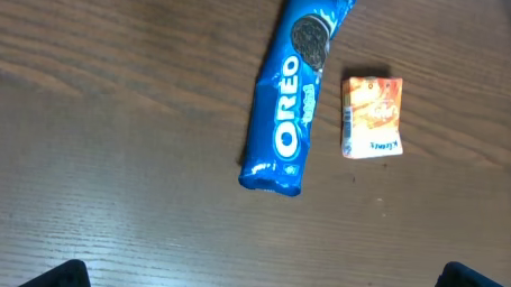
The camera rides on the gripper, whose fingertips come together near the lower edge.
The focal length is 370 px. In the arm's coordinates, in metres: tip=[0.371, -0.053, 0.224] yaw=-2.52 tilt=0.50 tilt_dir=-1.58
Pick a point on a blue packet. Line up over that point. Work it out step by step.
Blue packet: at (319, 6)
Going straight down, the gripper lands at: (176, 176)
Gap right in the image ≈ 0.115 m
Gap up in the image ≈ 0.148 m
Image right, in the arm's axes = (cos(yaw), sin(yaw)) = (cos(-2.52), sin(-2.52)) = (-0.813, -0.582)
Image up, in the arm's axes = (-sin(yaw), cos(yaw)) = (0.582, -0.813)
Move = gap right · image right + gap up · image up = 0.115 · (-0.813, -0.582) + 0.148 · (0.582, -0.813) = (-0.007, -0.187) m
New position = tip + move = (0.371, -0.053) + (-0.007, -0.187) = (0.364, -0.240) m
Distance to move = √((-0.007)² + (-0.187)²) = 0.187 m
Already lined up (within 0.02 m)? 0.187 ≥ 0.02, so no
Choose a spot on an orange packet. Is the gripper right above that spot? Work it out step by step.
Orange packet: at (372, 94)
Going straight down, the gripper lands at: (176, 176)
Gap right in the image ≈ 0.170 m
Gap up in the image ≈ 0.075 m
Image right, in the arm's axes = (cos(yaw), sin(yaw)) = (cos(-2.52), sin(-2.52)) = (-0.813, -0.582)
Image up, in the arm's axes = (-sin(yaw), cos(yaw)) = (0.582, -0.813)
Move = gap right · image right + gap up · image up = 0.170 · (-0.813, -0.582) + 0.075 · (0.582, -0.813) = (-0.095, -0.160) m
New position = tip + move = (0.371, -0.053) + (-0.095, -0.160) = (0.276, -0.213) m
Distance to move = √((-0.095)² + (-0.160)²) = 0.186 m
Lined up (within 0.02 m)? 0.186 ≥ 0.02, so no
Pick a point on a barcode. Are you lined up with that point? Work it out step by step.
Barcode: at (346, 109)
Going straight down, the gripper lands at: (176, 176)
Gap right in the image ≈ 0.150 m
Gap up in the image ≈ 0.062 m
Image right, in the arm's axes = (cos(yaw), sin(yaw)) = (cos(-2.52), sin(-2.52)) = (-0.813, -0.582)
Image up, in the arm's axes = (-sin(yaw), cos(yaw)) = (0.582, -0.813)
Move = gap right · image right + gap up · image up = 0.150 · (-0.813, -0.582) + 0.062 · (0.582, -0.813) = (-0.086, -0.138) m
New position = tip + move = (0.371, -0.053) + (-0.086, -0.138) = (0.285, -0.191) m
Distance to move = √((-0.086)² + (-0.138)²) = 0.163 m
Lined up (within 0.02 m)? 0.163 ≥ 0.02, so no
